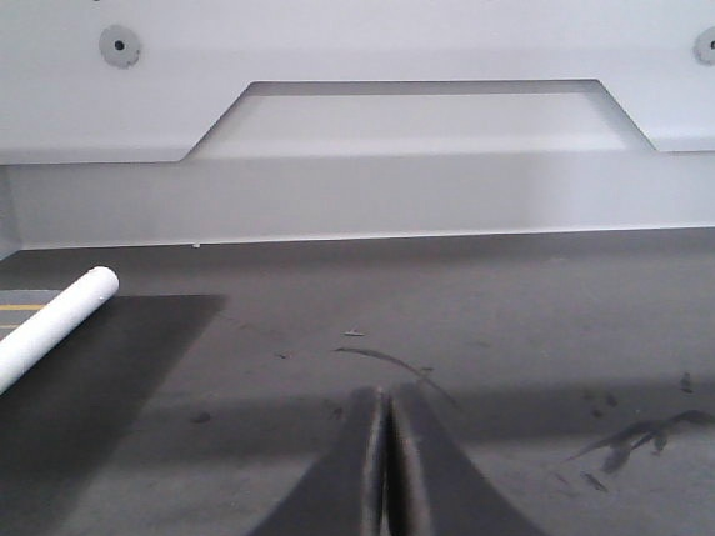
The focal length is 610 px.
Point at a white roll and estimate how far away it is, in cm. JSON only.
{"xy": [58, 324], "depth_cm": 59.3}
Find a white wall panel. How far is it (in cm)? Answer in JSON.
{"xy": [400, 124], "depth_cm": 94.3}
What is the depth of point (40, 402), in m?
0.505
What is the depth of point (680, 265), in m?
0.844
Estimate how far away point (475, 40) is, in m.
0.901
